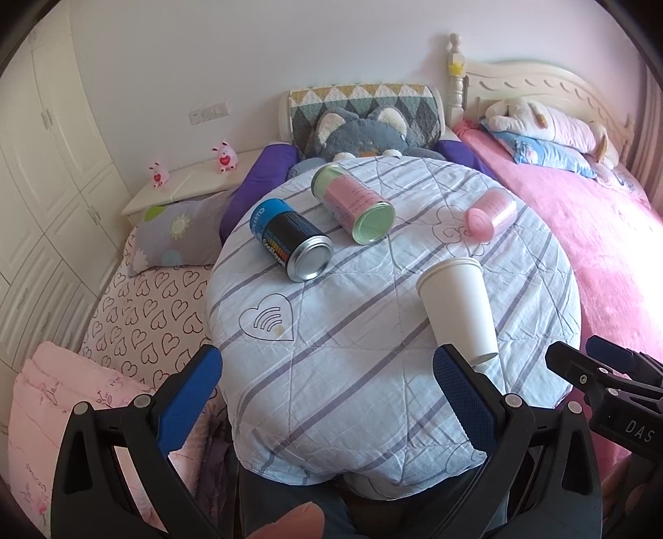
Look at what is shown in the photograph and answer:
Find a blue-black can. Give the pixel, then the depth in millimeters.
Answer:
(292, 245), 279 millimeters

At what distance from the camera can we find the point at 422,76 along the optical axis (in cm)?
91.5

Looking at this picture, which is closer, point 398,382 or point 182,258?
point 398,382

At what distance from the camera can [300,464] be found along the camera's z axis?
234 mm

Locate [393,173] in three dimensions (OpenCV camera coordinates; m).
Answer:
(0.133, -0.198, 0.468)

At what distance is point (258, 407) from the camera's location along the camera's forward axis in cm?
22.6

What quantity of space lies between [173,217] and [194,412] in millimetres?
1193

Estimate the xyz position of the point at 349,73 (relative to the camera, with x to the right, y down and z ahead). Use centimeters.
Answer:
(11.3, -97.0, 96.0)

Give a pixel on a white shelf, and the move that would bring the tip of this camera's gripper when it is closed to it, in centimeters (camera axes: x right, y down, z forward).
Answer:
(187, 187), offset (-74.7, -49.7, 104.5)

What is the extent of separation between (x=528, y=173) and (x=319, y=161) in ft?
2.827

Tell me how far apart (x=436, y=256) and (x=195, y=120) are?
1.510m

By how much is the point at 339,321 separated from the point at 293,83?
4.137ft

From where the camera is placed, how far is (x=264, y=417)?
22.2 centimetres

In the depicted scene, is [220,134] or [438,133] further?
[220,134]

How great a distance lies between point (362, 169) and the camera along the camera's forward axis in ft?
1.601

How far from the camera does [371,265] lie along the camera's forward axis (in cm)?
31.9

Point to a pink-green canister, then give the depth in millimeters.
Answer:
(356,203), 313 millimeters

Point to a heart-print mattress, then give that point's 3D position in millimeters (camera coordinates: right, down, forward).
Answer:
(145, 315), at (-760, 179, 872)

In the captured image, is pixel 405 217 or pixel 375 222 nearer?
pixel 375 222

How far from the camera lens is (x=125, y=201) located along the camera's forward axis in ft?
4.819

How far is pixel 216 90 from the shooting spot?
1026 mm
